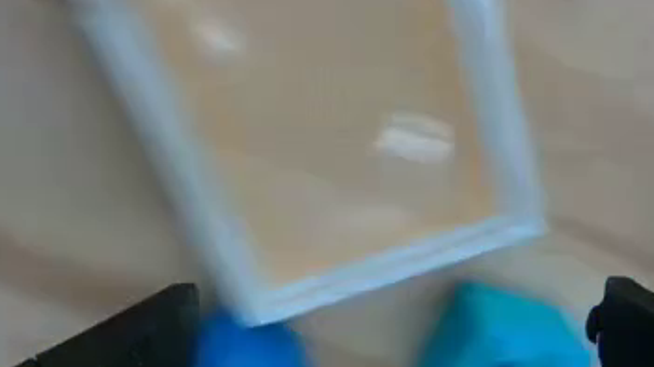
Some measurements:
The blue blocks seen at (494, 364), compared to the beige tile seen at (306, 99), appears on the right side in the image.
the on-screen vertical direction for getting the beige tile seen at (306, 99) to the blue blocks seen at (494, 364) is down
